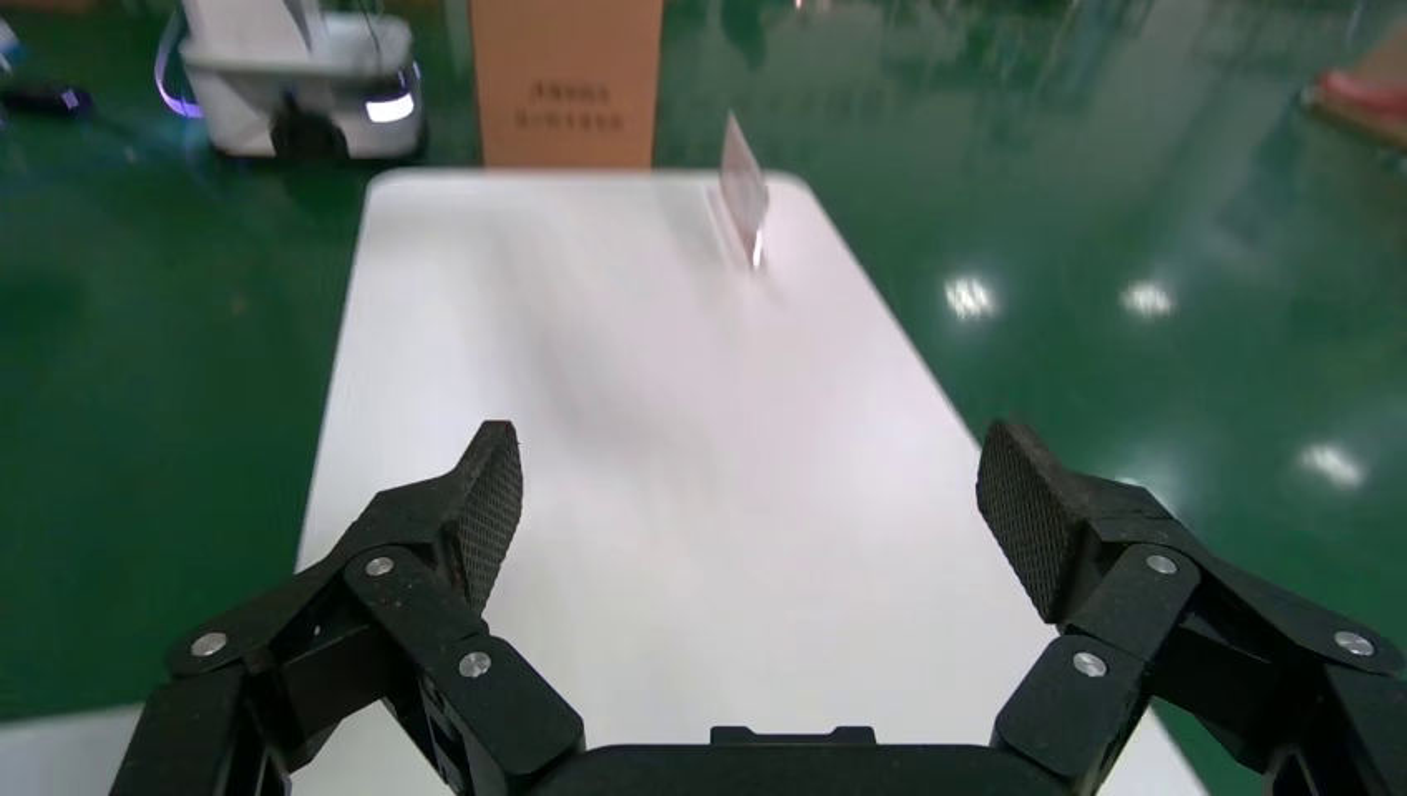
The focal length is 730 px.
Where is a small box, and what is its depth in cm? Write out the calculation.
Position in the image: (564, 50)
Opposite edges: (477, 84), (656, 84)
Span in pixels = 656 − 477 = 179 px
Actual span ≈ 37.4 cm
Distance = focal length × actual span / span in pixels = 730 × 37.4 / 179 = 152.5 cm
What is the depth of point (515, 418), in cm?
62.5
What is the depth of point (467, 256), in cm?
79.0
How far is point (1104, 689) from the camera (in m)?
0.08
